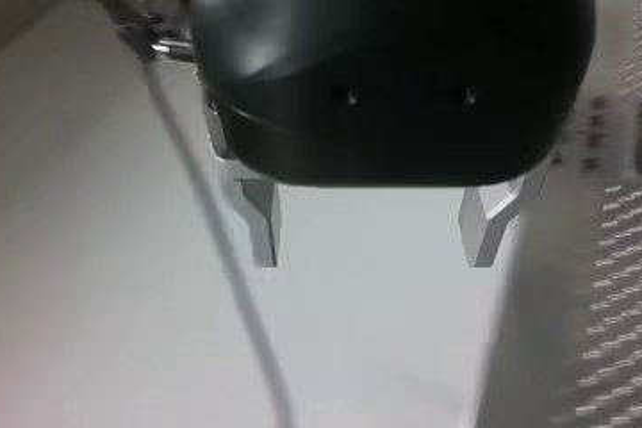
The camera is 34.2 cm above the table.
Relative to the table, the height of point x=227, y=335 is 0.0 cm.
